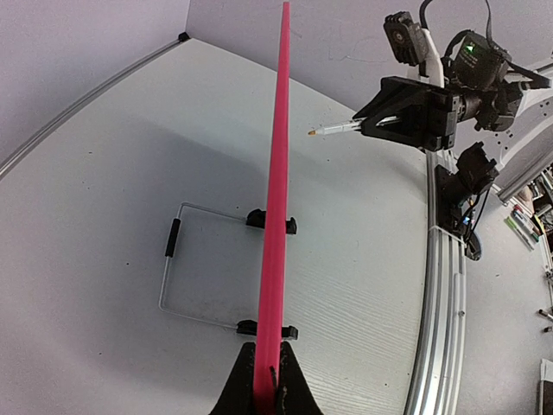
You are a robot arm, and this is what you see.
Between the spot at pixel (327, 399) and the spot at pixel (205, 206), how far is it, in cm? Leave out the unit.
32
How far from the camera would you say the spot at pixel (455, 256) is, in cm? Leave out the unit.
50
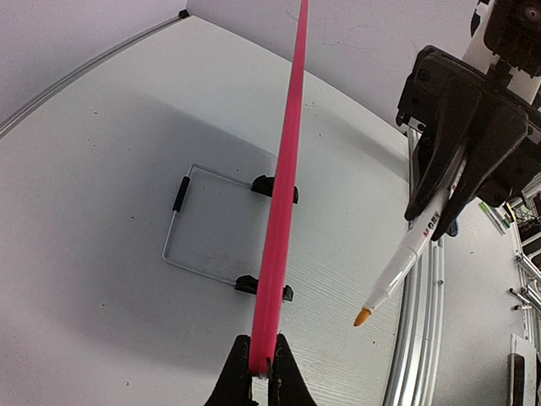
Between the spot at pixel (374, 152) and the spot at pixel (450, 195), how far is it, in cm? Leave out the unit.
55
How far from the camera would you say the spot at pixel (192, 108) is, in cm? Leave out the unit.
49
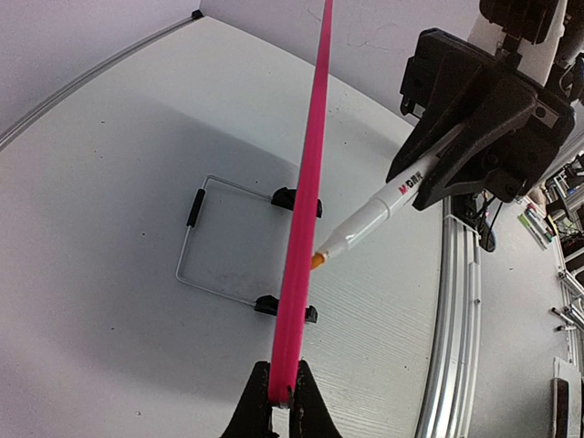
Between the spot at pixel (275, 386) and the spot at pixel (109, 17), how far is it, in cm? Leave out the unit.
65
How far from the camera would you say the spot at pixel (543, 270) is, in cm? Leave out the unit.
63
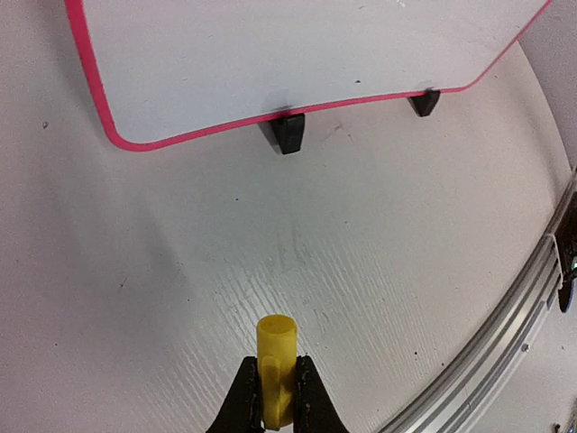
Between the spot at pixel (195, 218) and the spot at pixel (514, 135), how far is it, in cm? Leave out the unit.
44
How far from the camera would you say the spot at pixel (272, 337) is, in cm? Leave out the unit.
7
